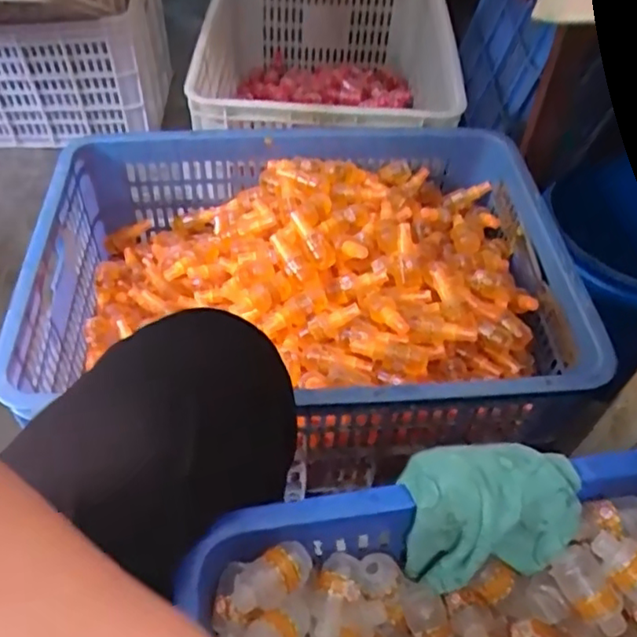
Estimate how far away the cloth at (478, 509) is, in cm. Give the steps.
Opposite edges: (397, 481), (580, 481)
Physical size: about 13.2 cm
Size in the image = 580 - 397 = 183 px
Focal length: about 630 px
Distance from the camera = focal length * physical size / size in the image = 630 * 13.2 / 183 = 45.4 cm
